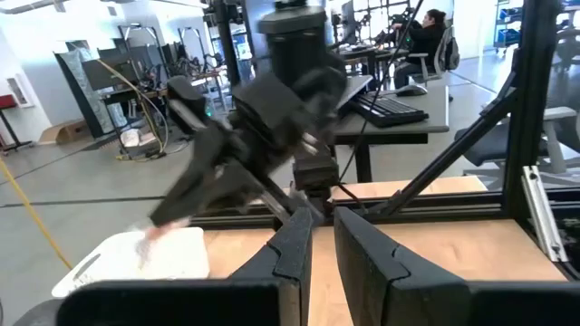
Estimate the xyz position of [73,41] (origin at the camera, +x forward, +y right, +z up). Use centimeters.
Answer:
(498.4, -375.3, 214.6)

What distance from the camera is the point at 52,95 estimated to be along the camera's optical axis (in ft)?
17.199

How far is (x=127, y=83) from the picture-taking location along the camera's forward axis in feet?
13.087

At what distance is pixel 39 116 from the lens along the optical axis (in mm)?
5303

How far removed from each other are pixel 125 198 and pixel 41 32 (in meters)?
3.978

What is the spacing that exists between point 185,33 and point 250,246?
210.42 inches

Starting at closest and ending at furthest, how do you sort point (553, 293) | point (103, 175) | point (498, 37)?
point (553, 293)
point (103, 175)
point (498, 37)

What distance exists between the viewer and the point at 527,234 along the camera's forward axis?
1.599 feet

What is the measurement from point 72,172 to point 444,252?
5.045 m

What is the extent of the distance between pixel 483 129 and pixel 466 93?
12.419 ft

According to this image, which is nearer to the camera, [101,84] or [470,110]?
[470,110]

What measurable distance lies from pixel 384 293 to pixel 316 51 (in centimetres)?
24.2

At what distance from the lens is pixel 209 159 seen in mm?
237

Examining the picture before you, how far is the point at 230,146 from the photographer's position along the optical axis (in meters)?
0.249

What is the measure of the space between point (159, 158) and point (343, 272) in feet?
14.610

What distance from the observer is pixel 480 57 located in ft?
15.342

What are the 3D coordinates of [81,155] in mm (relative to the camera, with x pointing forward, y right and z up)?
(5003, -3637, 185)

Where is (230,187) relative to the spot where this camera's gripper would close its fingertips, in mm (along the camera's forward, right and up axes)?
(123, -59, 2)

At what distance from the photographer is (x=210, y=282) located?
3.6 cm

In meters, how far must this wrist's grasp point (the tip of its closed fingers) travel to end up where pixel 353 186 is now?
0.643

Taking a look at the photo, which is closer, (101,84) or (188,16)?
(101,84)

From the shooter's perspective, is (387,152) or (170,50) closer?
(387,152)

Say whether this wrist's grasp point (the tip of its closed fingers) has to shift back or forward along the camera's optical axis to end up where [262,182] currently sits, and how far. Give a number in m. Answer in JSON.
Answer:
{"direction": "forward", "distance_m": 0.142}

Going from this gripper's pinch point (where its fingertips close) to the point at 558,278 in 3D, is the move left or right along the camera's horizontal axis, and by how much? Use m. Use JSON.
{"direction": "right", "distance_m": 0.359}

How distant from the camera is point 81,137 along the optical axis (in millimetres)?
5659

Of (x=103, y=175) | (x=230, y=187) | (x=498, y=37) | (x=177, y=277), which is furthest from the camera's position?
(x=498, y=37)

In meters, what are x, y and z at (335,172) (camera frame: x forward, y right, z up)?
(0.575, 0.085, -0.013)
